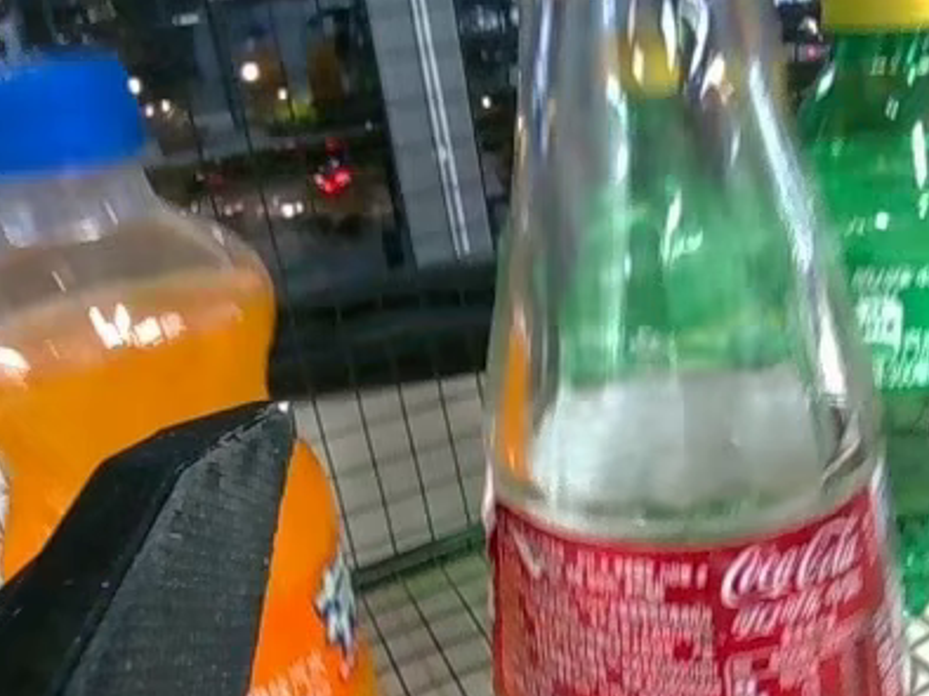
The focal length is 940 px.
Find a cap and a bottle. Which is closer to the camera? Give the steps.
Cap: pixel (57, 114), depth ≈ 14.7 cm
Bottle: pixel (897, 138), depth ≈ 20.4 cm
Comparison: 14.7 < 20.4
Answer: cap
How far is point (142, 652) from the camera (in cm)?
6.6
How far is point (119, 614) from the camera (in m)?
0.063
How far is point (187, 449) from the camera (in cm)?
8.1
